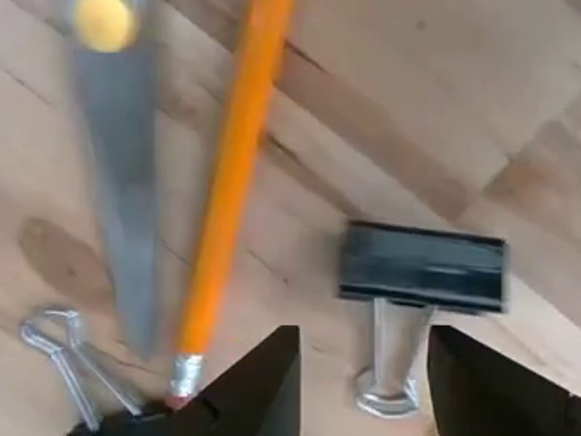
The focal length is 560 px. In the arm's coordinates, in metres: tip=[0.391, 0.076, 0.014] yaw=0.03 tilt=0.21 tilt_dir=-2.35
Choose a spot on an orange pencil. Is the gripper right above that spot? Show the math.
Orange pencil: at (242, 147)
Where the gripper would land: (378, 307)
Gap right in the picture ≈ -0.028 m
Gap up in the picture ≈ 0.035 m
Picture right, in the arm's axes = (cos(yaw), sin(yaw)) = (cos(0.03), sin(0.03)) = (1.000, 0.030)
Picture up, in the arm's axes = (-sin(yaw), cos(yaw)) = (-0.030, 1.000)
Move = gap right × picture right + gap up × picture up = -0.028 × (1.000, 0.030) + 0.035 × (-0.030, 1.000) = (-0.029, 0.034) m
Target = tip + move = (0.391, 0.076) + (-0.029, 0.034) = (0.362, 0.110) m
Distance to move = √((-0.029)² + 0.034²) = 0.045 m
Lined up (within 0.02 m)? 0.045 ≥ 0.02, so no
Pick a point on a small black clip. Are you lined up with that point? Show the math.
Small black clip: at (421, 268)
Where the gripper would land: (378, 307)
Gap right in the picture ≈ 0.008 m
Gap up in the picture ≈ 0.010 m
Picture right, in the arm's axes = (cos(yaw), sin(yaw)) = (cos(0.03), sin(0.03)) = (1.000, 0.030)
Picture up, in the arm's axes = (-sin(yaw), cos(yaw)) = (-0.030, 1.000)
Move = gap right × picture right + gap up × picture up = 0.008 × (1.000, 0.030) + 0.010 × (-0.030, 1.000) = (0.008, 0.010) m
Target = tip + move = (0.391, 0.076) + (0.008, 0.010) = (0.399, 0.086) m
Distance to move = √(0.008² + 0.010²) = 0.013 m
Lined up (within 0.02 m)? 0.013 < 0.02, so yes
